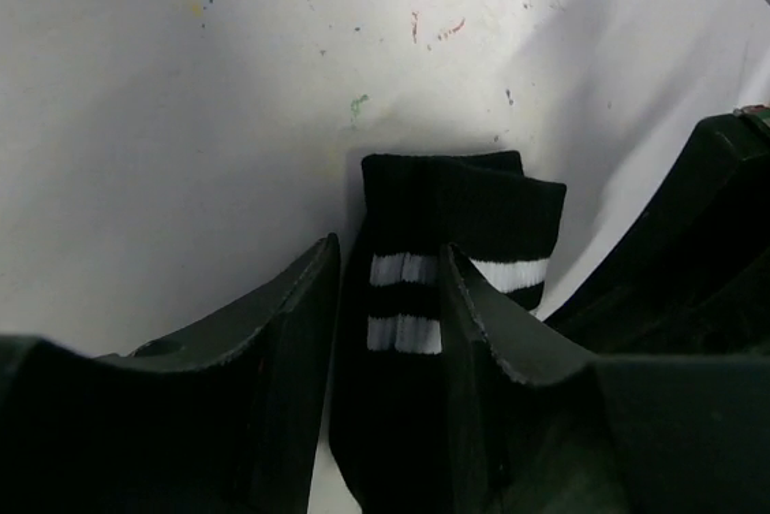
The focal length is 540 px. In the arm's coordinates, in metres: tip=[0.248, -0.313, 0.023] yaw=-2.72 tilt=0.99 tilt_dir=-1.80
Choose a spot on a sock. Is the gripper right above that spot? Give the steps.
Sock: pixel (475, 203)
Going straight down, the gripper lands at: (387, 252)
Gap right in the image ≈ 0.025 m
Gap up in the image ≈ 0.012 m
Image right, in the arm's axes = (cos(yaw), sin(yaw)) = (cos(-2.72), sin(-2.72)) = (-0.912, -0.409)
Image up, in the arm's axes = (-sin(yaw), cos(yaw)) = (0.409, -0.912)
Move = gap right · image right + gap up · image up = 0.025 · (-0.912, -0.409) + 0.012 · (0.409, -0.912) = (-0.018, -0.021) m
Goal = tip + move = (0.248, -0.313) + (-0.018, -0.021) = (0.230, -0.334) m
Distance to move = √((-0.018)² + (-0.021)²) = 0.028 m
Lined up (within 0.02 m)? 0.028 ≥ 0.02, so no
